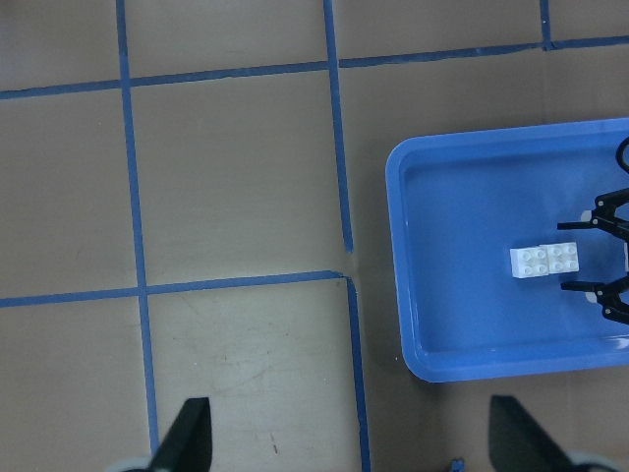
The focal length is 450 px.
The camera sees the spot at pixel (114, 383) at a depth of 52.3 centimetres.
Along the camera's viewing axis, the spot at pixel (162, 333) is 52.3 centimetres out.
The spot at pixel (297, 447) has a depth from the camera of 52.0 centimetres.
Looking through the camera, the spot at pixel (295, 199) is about 52.3 centimetres away.
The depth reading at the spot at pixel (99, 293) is 52.4 centimetres.
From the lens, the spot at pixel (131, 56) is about 52.6 centimetres away.
